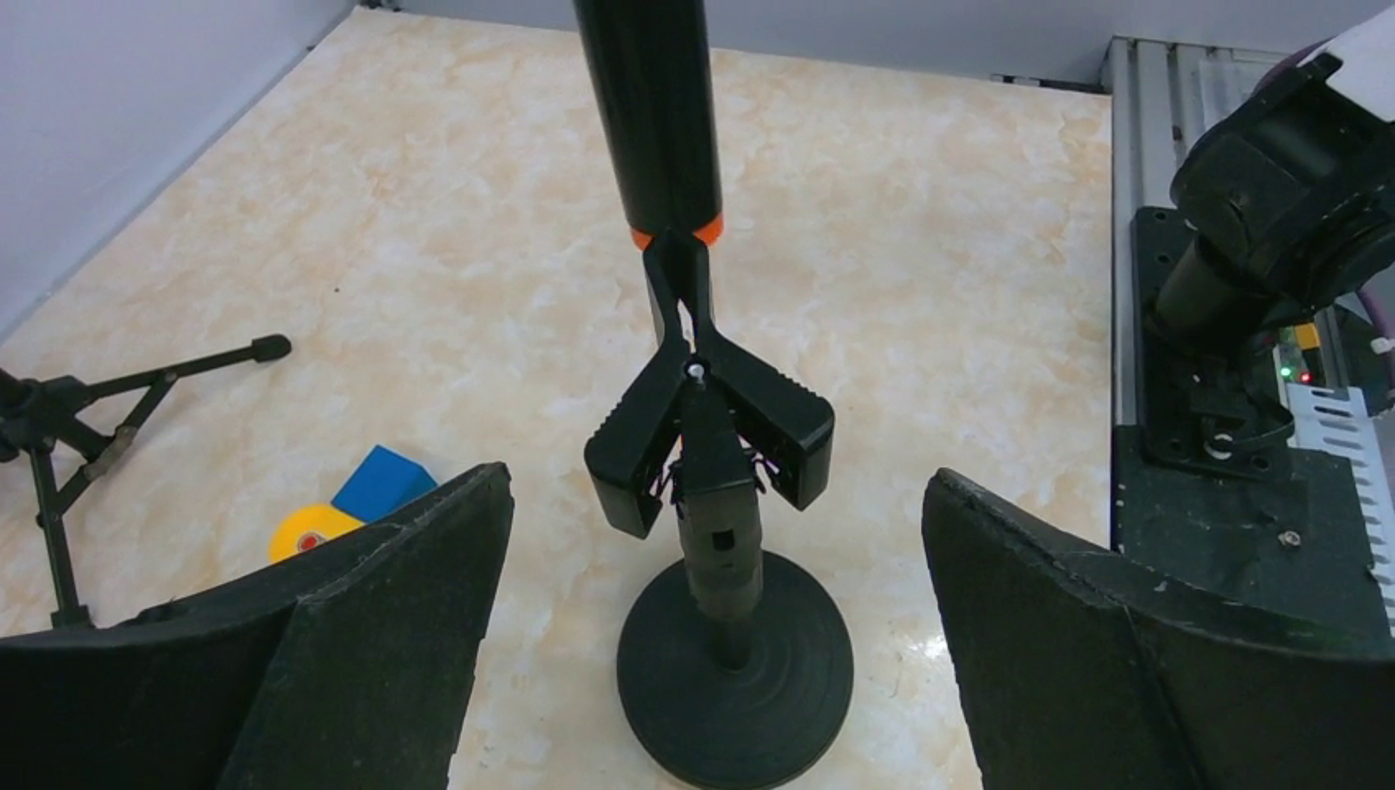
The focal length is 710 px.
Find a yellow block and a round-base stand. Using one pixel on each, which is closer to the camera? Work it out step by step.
Yellow block: pixel (316, 522), depth: about 35.5 cm
Round-base stand: pixel (739, 728), depth: about 31.0 cm
Compare the depths: 31.0 < 35.5
Answer: round-base stand
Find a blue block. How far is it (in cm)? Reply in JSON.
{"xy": [390, 481], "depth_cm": 36.5}
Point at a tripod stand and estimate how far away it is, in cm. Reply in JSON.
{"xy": [41, 404], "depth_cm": 36.3}
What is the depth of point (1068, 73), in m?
0.626
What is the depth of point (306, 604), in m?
0.079
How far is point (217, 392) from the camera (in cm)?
44.5
